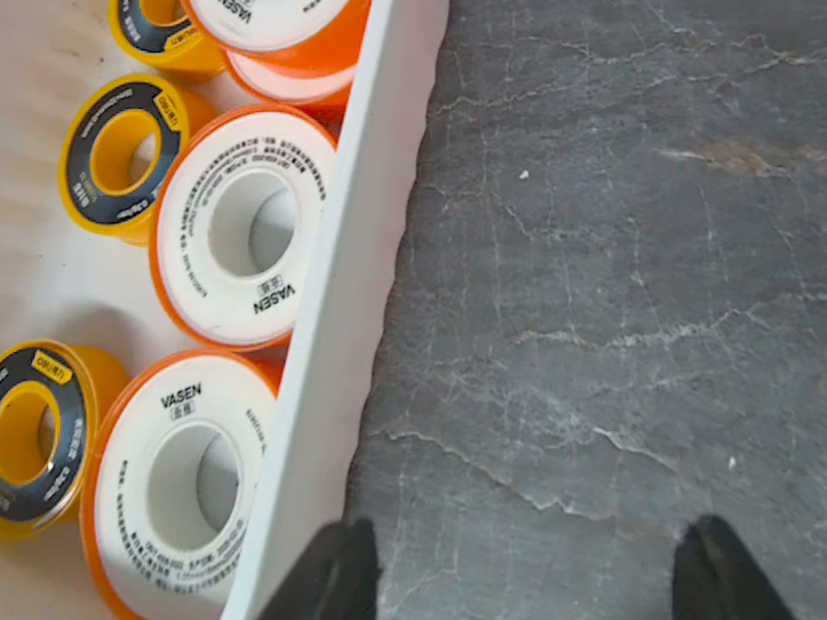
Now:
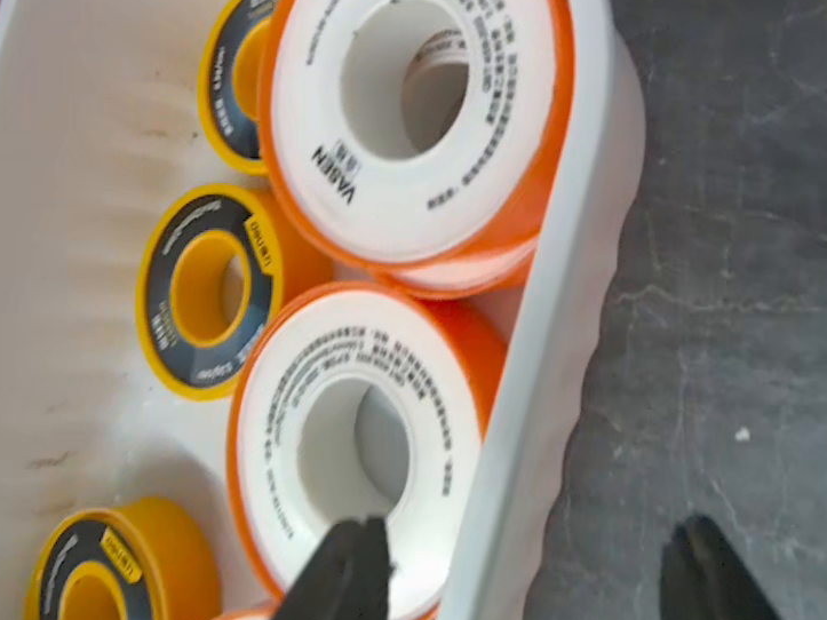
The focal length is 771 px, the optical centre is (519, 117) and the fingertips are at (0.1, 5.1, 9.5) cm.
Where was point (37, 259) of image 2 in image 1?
out of view
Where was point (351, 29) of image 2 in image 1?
out of view
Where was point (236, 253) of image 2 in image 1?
[146, 125]
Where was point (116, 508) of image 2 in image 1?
[42, 341]
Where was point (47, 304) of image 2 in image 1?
out of view
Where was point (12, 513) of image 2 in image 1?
out of view
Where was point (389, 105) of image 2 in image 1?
out of view
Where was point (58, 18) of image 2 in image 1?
out of view
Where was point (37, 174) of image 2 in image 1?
out of view
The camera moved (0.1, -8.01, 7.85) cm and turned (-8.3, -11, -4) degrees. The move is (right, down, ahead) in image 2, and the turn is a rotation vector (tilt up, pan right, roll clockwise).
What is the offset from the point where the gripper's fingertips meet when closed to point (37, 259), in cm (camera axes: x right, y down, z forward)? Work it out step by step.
In image 1: out of view, so can't triangulate
Depth ≈ 20.7 cm
Right of the camera ≈ -13.0 cm
Down from the camera ≈ 3.6 cm
From the fingertips = (right, down, depth) − fingertips = (-13.0, 3.6, 20.7) − (0.1, 5.1, 9.5) = (-13.1, -1.5, 11.2) cm
Between the fingers? no
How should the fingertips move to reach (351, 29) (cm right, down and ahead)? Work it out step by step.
In image 1: out of view, so can't triangulate
Depth ≈ 16.2 cm
Right of the camera ≈ -3.5 cm
Down from the camera ≈ -1.7 cm
From the fingertips = (right, down, depth) − fingertips = (-3.5, -1.7, 16.2) − (0.1, 5.1, 9.5) = (-3.6, -6.8, 6.7) cm
Between the fingers? no
